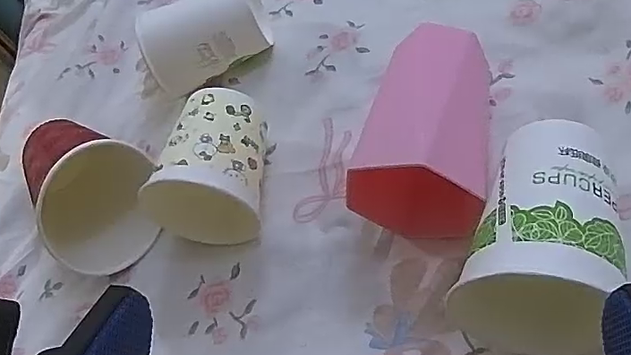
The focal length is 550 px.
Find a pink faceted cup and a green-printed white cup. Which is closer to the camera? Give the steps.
Pink faceted cup: pixel (422, 147), depth ≈ 23.1 cm
Green-printed white cup: pixel (547, 246), depth ≈ 17.9 cm
Compare the depths: 17.9 < 23.1
Closer to the camera: green-printed white cup
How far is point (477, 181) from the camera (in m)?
0.235
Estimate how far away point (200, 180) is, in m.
0.266
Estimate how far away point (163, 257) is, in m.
0.325
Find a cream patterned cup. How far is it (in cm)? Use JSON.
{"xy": [211, 169], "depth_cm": 27.3}
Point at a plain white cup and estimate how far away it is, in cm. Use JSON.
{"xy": [202, 44], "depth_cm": 35.6}
